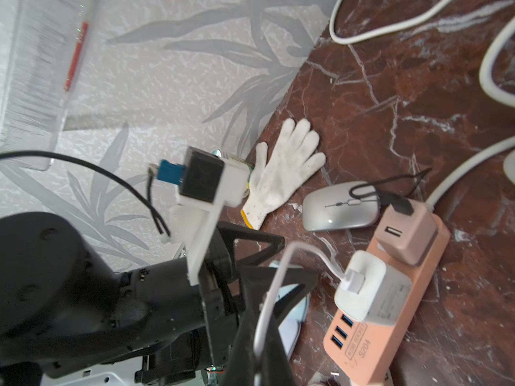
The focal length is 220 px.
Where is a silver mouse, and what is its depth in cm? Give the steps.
Location: (331, 210)
Endpoints: (302, 209), (378, 202)
Size in pixels = √((378 - 302)² + (209 - 202)²) = 76 px
Actual size ≈ 10.0 cm
Distance = focal length · actual size / size in pixels = 220 · 10.0 / 76 = 28.9 cm
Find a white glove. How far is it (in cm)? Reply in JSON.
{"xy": [294, 164], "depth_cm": 38.2}
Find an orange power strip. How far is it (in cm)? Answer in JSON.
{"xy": [361, 345], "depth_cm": 20.1}
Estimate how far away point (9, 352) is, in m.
0.096
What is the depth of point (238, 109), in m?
0.496
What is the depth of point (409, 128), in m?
0.259
